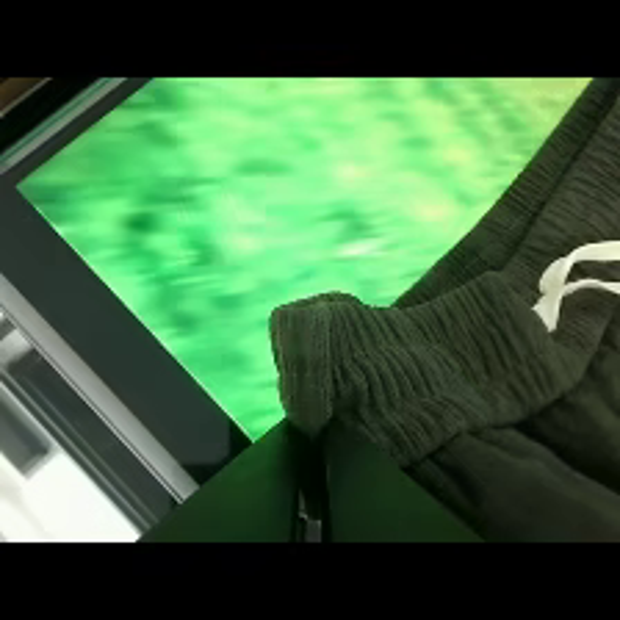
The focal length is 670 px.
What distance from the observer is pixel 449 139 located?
1.054 ft

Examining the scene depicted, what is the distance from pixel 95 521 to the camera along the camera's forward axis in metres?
0.294

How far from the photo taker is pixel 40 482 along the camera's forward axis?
11.70 inches

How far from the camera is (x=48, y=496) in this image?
29.6 cm

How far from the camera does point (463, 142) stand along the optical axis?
32.1 centimetres
